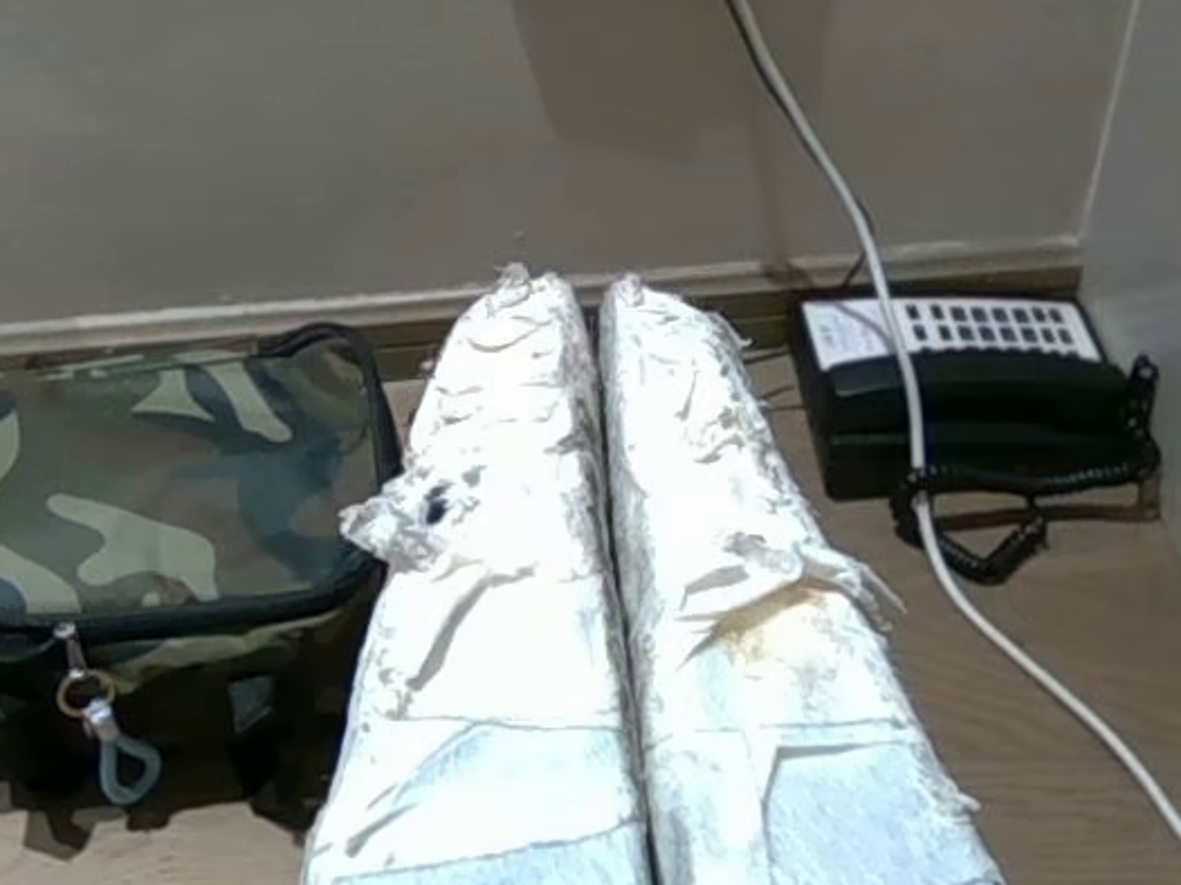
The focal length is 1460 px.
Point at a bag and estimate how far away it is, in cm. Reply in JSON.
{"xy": [104, 585], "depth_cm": 76.9}
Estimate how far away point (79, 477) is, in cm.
81.8
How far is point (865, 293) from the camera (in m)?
1.043
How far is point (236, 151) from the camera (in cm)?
97.4
